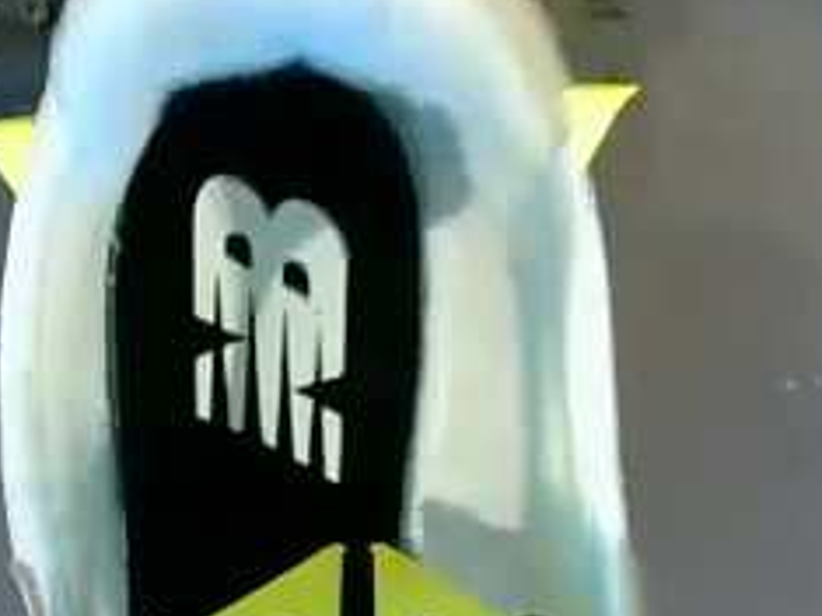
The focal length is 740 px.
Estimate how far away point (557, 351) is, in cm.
9.6
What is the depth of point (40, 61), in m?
0.113
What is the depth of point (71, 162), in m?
0.082
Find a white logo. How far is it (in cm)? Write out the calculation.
Location: (267, 267)
Opposite edges: (222, 329), (344, 329)
Size in the image = 344 − 222 = 122 px
Real size ≈ 2.2 cm
Distance from the camera = focal length × real size ÷ size in the image = 740 × 2.2 ÷ 122 = 13.3 cm
